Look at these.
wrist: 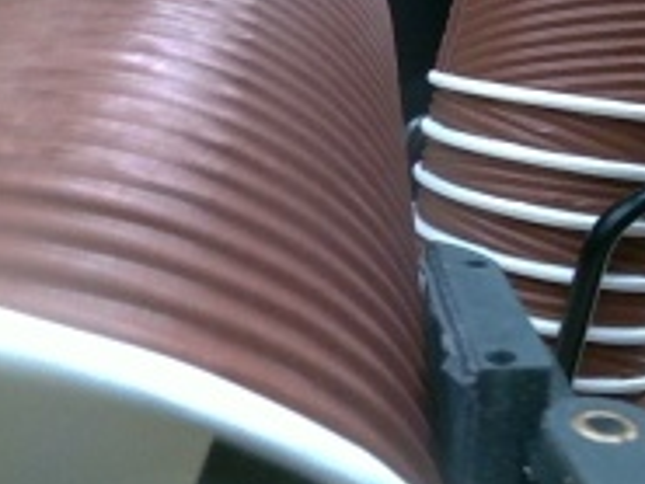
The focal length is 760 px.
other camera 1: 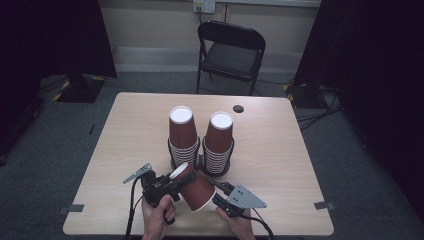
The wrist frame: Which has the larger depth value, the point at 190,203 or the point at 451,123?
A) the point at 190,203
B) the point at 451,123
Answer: B) the point at 451,123
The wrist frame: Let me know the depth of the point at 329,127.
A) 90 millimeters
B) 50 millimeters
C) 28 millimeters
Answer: A) 90 millimeters
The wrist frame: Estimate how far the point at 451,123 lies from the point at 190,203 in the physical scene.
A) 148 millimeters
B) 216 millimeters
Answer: A) 148 millimeters
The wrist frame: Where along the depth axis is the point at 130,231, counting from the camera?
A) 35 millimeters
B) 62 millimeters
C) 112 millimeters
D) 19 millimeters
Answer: B) 62 millimeters
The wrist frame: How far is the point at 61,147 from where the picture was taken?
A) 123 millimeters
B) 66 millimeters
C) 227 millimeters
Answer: B) 66 millimeters
